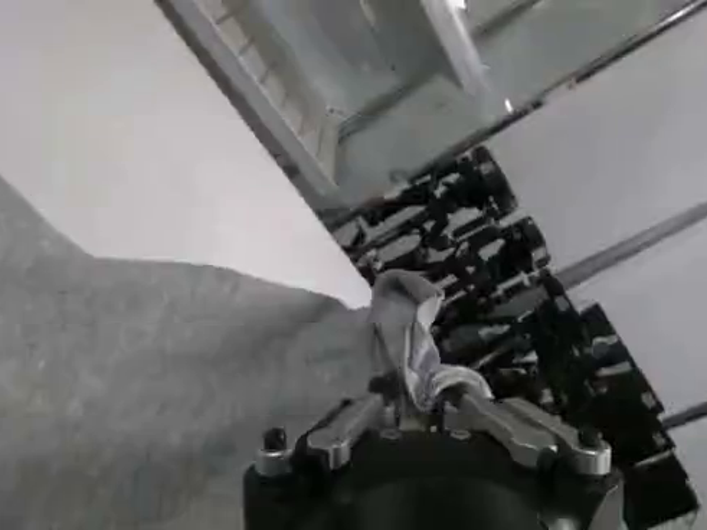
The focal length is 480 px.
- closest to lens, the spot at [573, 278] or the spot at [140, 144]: spot at [140, 144]
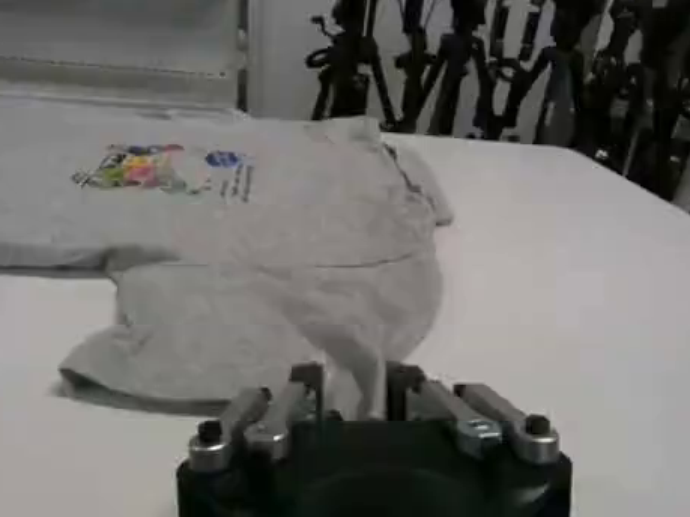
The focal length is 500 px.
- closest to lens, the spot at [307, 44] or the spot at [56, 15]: spot at [56, 15]
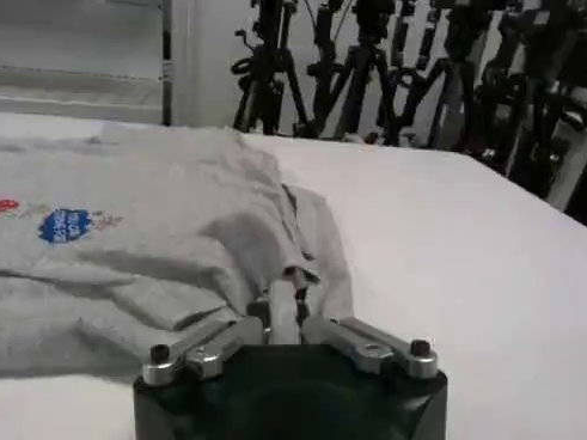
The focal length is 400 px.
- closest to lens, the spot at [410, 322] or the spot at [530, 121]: spot at [410, 322]
